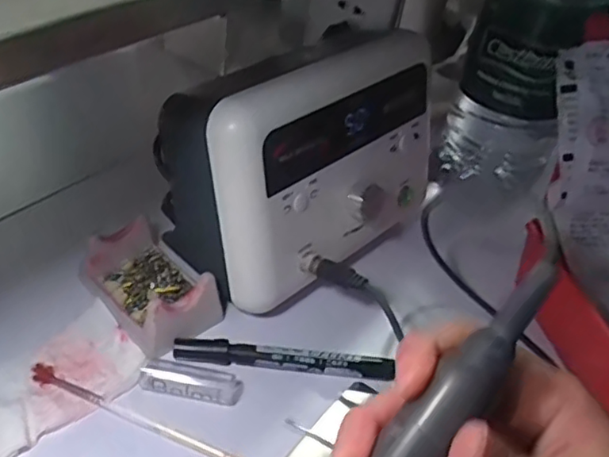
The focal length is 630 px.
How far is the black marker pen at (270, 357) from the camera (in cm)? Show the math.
Edge pixels: (173, 347), (395, 368)
Actual size parallel to the image plane ~ 14.6 cm
Size in pixels = sqrt((395 - 173)**2 + (368 - 347)**2) = 223 px
Depth = focal length * actual size / size in pixels = 630 * 14.6 / 223 = 41.2 cm
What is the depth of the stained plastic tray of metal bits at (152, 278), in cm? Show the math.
Edge pixels: (110, 234), (196, 335)
Actual size parallel to the image plane ~ 9.4 cm
Size in pixels = sqrt((196 - 110)**2 + (335 - 234)**2) = 133 px
Depth = focal length * actual size / size in pixels = 630 * 9.4 / 133 = 44.5 cm
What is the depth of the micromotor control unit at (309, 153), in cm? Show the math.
Edge pixels: (278, 55), (276, 308)
Actual size parallel to the image plane ~ 19.5 cm
Size in pixels = sqrt((278 - 276)**2 + (308 - 55)**2) = 253 px
Depth = focal length * actual size / size in pixels = 630 * 19.5 / 253 = 48.6 cm
